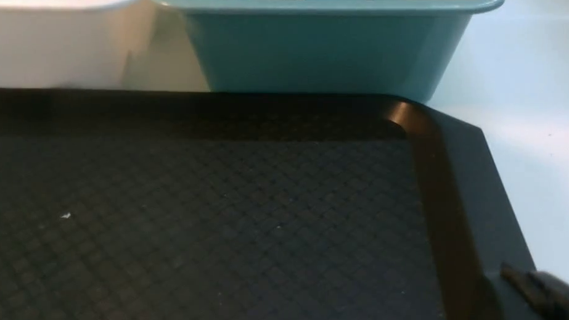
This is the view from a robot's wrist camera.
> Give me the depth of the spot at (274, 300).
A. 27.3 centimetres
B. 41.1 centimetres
A
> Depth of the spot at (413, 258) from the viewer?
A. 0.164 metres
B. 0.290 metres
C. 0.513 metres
B
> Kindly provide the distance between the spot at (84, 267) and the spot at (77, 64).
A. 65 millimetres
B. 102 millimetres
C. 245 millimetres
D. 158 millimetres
D
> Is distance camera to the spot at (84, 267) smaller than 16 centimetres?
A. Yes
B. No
B
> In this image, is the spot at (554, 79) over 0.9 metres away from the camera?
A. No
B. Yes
A
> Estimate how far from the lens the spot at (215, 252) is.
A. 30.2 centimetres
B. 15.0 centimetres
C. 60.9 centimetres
A
